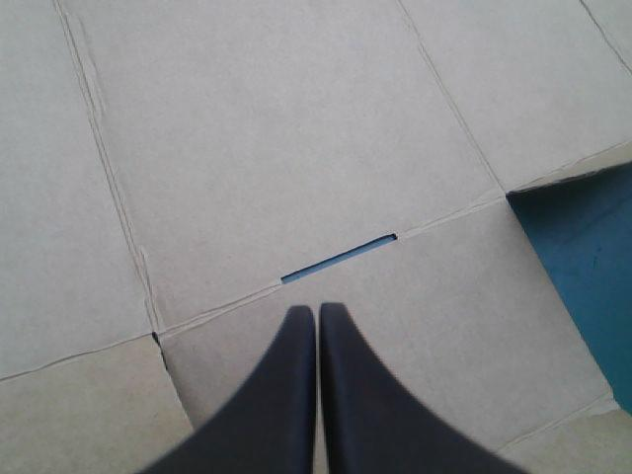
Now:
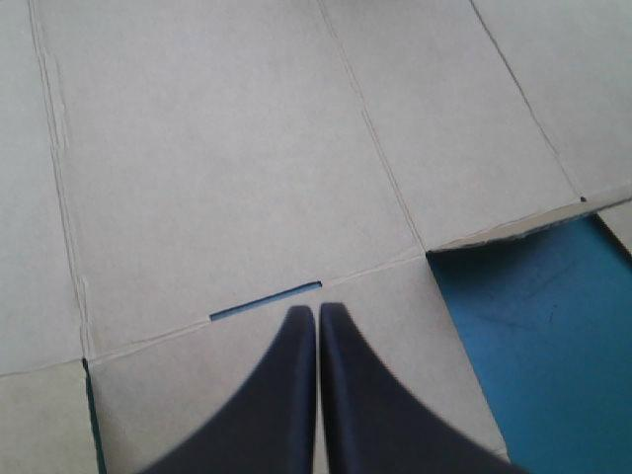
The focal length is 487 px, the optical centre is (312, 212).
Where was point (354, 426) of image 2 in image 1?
on the gripper
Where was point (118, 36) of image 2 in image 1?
out of view
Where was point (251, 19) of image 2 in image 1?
out of view
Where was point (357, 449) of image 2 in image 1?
on the gripper
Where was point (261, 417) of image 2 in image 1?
on the gripper
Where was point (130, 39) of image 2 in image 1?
out of view
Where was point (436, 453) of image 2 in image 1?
on the gripper
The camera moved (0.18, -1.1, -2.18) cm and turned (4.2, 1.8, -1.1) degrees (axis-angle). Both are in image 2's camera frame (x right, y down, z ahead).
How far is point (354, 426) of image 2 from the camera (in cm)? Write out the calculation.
Same point in image 1: it moves with the camera, so can't triangulate
Depth by eye ≈ 6.8 cm
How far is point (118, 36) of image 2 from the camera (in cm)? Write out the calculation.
Same point in image 1: out of view, so can't triangulate
Depth by eye ≈ 31.2 cm
